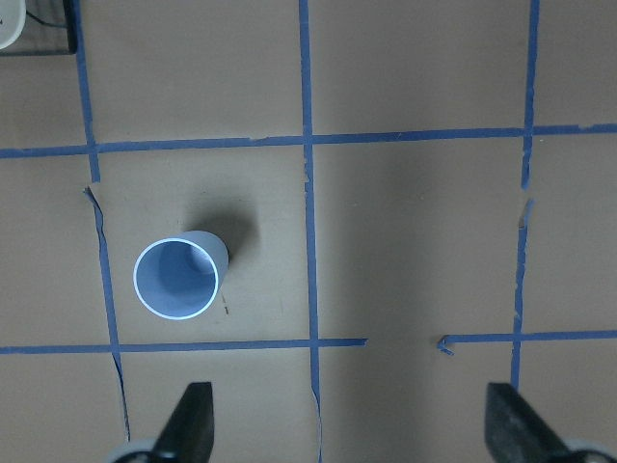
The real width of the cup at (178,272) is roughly 9.5cm.
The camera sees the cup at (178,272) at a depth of 50.4cm.
